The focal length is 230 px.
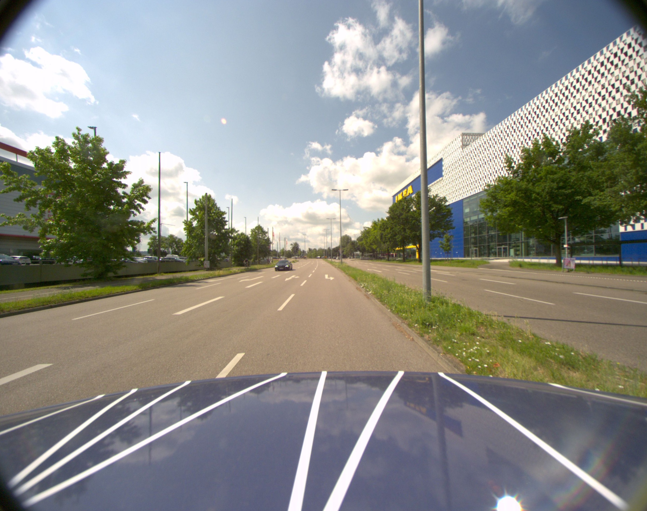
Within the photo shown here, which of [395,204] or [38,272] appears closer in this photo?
[38,272]

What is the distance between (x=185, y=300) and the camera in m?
9.76

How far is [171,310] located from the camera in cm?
777

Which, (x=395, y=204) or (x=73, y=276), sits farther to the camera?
(x=395, y=204)

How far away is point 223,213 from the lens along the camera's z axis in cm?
3026

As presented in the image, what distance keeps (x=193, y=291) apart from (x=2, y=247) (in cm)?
7848

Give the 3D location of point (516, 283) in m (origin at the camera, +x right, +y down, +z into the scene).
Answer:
(11.72, 1.56, 13.87)

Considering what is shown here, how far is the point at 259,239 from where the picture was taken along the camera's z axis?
57.5 m

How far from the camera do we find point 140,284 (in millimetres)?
14688

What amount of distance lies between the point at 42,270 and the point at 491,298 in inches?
1115

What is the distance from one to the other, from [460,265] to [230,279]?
30.0 metres

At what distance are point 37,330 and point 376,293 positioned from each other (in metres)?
9.74

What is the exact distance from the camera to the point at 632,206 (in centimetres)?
1730

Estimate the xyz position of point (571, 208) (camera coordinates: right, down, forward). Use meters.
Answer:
(23.57, -4.75, 21.71)

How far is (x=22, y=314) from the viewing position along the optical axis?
24.2ft

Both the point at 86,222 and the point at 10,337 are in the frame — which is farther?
the point at 86,222

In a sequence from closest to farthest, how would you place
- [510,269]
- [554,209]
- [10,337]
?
1. [10,337]
2. [554,209]
3. [510,269]

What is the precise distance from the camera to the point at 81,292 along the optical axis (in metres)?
11.7

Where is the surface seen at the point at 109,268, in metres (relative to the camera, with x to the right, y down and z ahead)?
(-14.96, 0.75, 15.77)

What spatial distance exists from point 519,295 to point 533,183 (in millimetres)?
22698

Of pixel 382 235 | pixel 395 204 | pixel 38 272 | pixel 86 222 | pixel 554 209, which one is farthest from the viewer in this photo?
pixel 382 235

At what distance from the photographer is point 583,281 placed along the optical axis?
46.2 feet

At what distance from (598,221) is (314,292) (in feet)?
108
